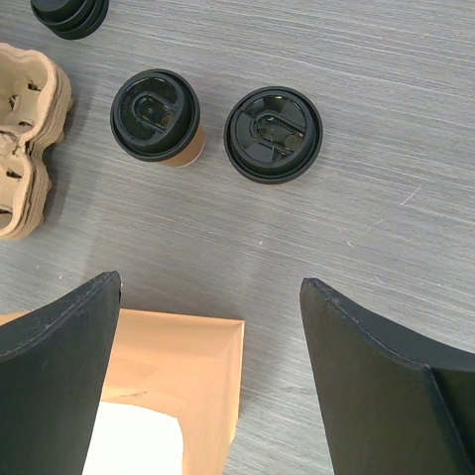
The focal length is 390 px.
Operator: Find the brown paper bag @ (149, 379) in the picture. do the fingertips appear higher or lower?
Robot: higher
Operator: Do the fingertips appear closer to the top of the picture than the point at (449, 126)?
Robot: no
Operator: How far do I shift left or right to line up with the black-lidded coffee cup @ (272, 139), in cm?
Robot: right: 5.2
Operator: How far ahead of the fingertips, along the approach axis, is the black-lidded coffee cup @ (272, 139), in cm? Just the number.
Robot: 20.6
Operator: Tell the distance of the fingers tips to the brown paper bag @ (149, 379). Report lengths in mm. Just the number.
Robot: 89
